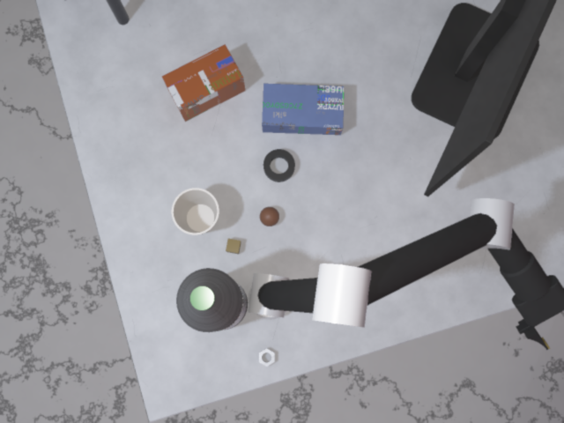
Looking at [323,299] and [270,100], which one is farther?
[270,100]

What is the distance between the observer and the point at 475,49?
1131mm

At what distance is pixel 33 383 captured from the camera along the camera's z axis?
1959 mm

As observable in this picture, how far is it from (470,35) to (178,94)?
529mm

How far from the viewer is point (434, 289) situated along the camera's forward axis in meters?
1.210

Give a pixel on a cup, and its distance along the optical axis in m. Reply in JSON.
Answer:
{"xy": [195, 211], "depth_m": 1.225}

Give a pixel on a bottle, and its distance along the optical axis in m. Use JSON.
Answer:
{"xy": [211, 300], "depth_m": 0.897}

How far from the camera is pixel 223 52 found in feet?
3.928

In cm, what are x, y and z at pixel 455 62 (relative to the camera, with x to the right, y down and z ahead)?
(30.7, -26.5, 126.1)

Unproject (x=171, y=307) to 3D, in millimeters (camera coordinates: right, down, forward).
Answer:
(-187, 162, 1204)

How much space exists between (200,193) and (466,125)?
0.439m

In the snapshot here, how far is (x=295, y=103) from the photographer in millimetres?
1208

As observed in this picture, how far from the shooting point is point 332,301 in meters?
0.717

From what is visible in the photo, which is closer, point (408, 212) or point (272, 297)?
point (272, 297)

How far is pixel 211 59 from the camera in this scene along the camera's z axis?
1195mm

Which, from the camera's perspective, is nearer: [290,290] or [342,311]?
[342,311]

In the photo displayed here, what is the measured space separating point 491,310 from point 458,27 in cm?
50.3

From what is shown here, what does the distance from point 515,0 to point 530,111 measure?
312mm

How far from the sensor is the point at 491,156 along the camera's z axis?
1.245 m
